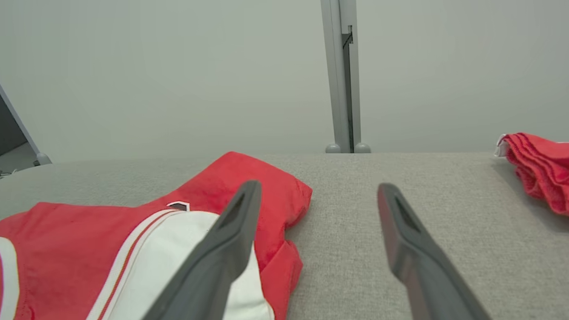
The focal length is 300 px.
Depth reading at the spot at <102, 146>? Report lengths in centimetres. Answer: 93.4
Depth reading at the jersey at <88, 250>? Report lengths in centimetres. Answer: 23.0
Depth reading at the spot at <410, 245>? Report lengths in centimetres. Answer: 7.5
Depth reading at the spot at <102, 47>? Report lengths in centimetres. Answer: 76.5
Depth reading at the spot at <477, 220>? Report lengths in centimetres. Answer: 23.8
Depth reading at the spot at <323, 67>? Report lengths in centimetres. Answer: 62.6
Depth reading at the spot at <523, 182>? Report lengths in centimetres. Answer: 25.4
